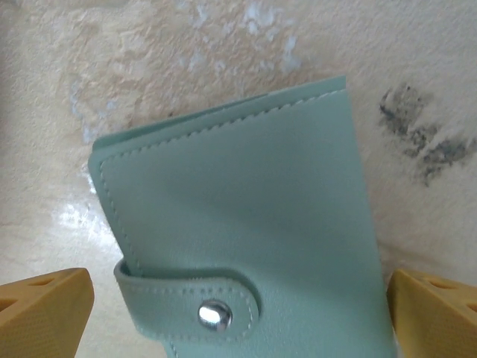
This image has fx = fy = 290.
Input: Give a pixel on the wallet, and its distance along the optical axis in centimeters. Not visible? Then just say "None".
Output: (246, 216), 7 cm
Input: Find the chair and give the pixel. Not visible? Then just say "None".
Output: None
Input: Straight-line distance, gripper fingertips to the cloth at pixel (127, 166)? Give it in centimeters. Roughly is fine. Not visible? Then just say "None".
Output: None
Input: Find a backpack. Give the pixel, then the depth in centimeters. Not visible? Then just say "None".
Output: None
